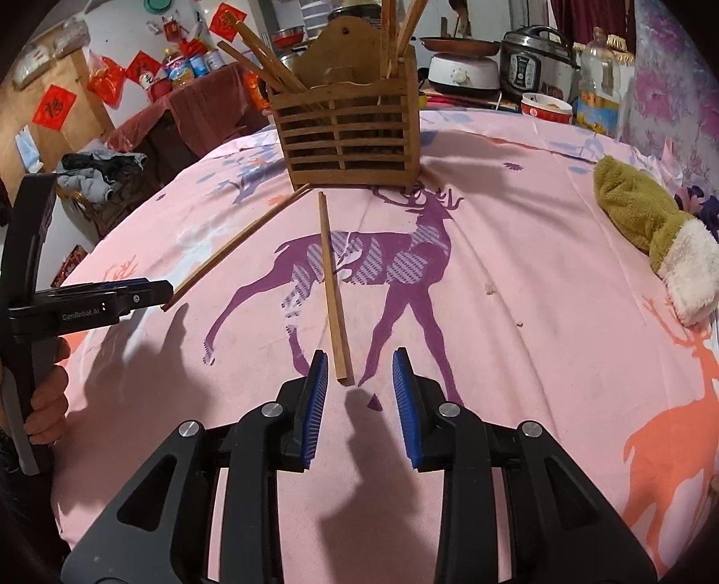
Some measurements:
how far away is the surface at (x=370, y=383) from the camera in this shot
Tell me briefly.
Maybe 0.138 m.
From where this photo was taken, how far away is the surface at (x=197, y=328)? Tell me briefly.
Approximately 0.179 m.
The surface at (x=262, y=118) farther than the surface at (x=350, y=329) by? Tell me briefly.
Looks like 1.698 m.
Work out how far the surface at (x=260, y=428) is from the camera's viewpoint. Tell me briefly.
Somewhere near 0.068 m.
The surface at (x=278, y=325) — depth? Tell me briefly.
0.172 m or so.
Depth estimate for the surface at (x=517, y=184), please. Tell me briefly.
0.249 m.
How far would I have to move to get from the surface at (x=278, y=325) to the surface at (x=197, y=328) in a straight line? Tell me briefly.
It comes to 0.069 m.
